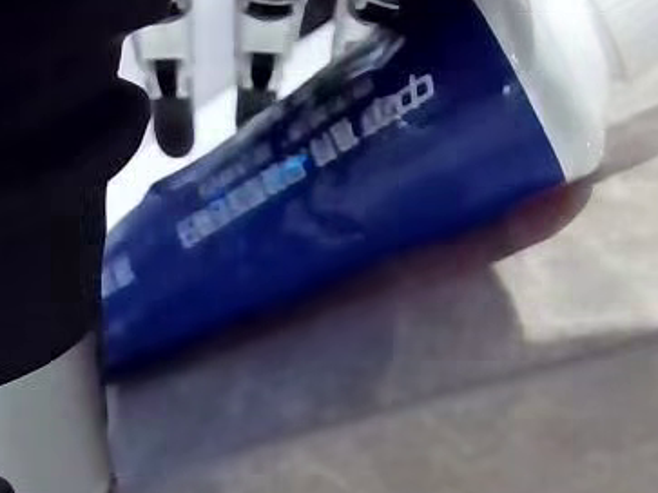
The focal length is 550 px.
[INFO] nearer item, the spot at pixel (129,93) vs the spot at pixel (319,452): The spot at pixel (129,93).
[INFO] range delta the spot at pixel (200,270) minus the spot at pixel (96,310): 0.05 m.
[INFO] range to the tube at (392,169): 0.10 m.
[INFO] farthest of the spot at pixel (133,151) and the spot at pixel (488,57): The spot at pixel (488,57).
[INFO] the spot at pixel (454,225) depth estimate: 0.11 m.
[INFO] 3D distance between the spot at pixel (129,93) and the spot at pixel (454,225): 0.07 m.
